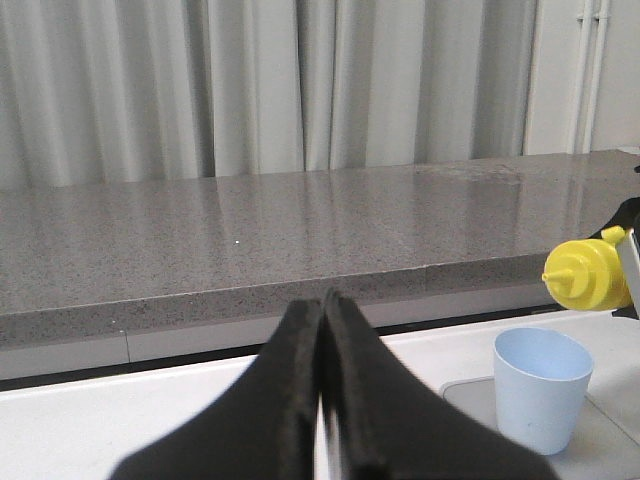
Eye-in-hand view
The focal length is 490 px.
Input: I'd like the distance from the camera to the point at (100, 272). Answer in centimetres. Tell me briefly.
Output: 63.6 centimetres from the camera.
Input: Relative to the camera, is the point at (91, 405) nearer than the point at (383, 391)? Yes or no?
Output: no
Input: How far does the point at (401, 36) lie from the point of view of this shot in centimetres? Answer in a sentence.
Output: Its depth is about 116.0 centimetres.
Input: What's the range from the camera to the point at (496, 136) in centimetres? Answer in a sentence.
Output: The point at (496, 136) sits about 131.3 centimetres away.
Input: 77 centimetres: is the point at (67, 331) farther than that from the camera? Yes or no?
Output: no
